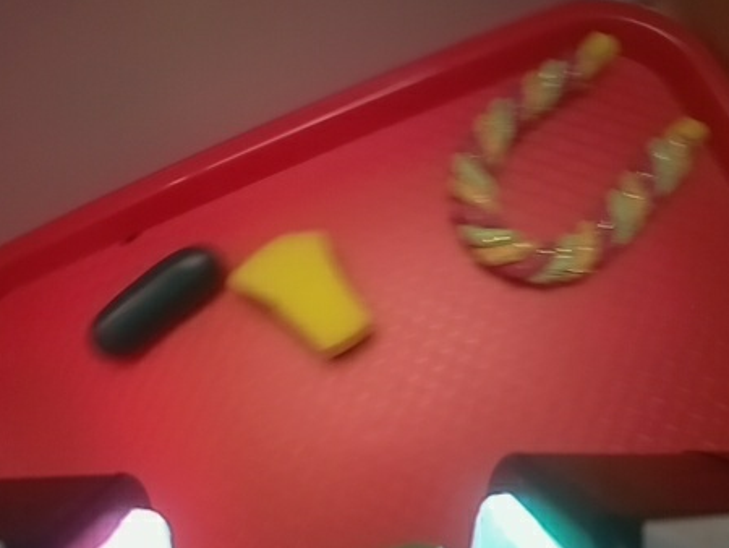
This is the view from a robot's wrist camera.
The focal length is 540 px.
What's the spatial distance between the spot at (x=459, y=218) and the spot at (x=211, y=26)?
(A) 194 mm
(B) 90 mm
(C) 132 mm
C
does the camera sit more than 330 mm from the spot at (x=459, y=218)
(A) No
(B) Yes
A
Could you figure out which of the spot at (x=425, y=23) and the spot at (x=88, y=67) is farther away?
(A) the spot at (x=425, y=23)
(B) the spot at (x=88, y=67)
A
